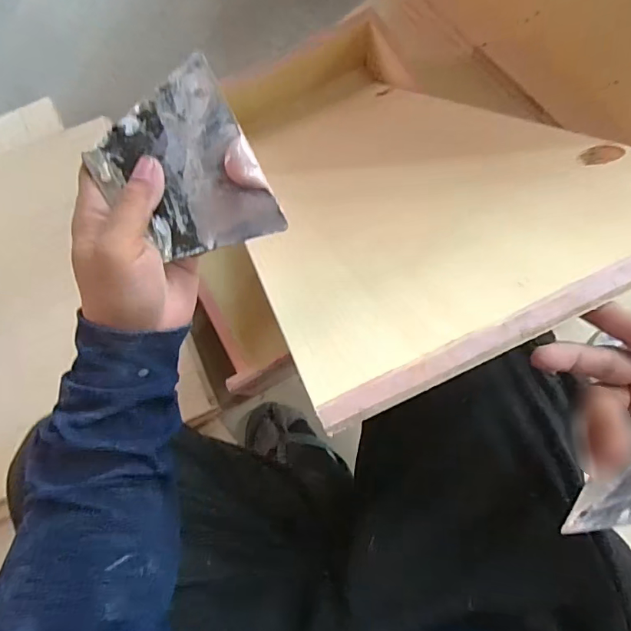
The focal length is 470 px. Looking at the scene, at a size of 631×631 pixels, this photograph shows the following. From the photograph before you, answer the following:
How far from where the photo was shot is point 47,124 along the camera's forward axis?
30.71 inches

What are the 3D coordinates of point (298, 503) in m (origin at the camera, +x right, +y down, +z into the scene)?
(-0.014, 0.155, 0.388)

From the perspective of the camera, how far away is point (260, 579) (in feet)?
1.185

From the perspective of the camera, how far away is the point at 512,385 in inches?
16.23

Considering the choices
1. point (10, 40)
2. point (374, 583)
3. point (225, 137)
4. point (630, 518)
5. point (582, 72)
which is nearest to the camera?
point (630, 518)

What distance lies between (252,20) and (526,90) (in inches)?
20.90

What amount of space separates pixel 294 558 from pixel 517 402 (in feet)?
0.748

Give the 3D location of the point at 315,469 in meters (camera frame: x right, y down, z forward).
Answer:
(0.000, 0.131, 0.400)

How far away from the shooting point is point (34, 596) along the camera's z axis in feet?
0.877

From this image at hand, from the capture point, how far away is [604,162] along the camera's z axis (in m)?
0.388

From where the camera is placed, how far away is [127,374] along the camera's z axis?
0.328 metres

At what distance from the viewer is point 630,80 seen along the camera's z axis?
759 mm

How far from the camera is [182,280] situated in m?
0.327

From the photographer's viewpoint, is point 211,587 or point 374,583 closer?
point 211,587

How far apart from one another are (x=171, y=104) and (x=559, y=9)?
771 millimetres

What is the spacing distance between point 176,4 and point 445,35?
20.63 inches

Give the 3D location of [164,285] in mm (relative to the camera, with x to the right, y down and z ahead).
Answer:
(-100, -20, 312)

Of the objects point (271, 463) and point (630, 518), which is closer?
point (630, 518)

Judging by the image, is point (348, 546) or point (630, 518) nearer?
point (630, 518)

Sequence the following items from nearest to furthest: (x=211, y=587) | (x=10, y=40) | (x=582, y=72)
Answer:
(x=211, y=587), (x=582, y=72), (x=10, y=40)

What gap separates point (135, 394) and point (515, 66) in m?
0.857

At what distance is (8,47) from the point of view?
2.963 feet

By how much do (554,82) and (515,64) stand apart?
0.246 feet
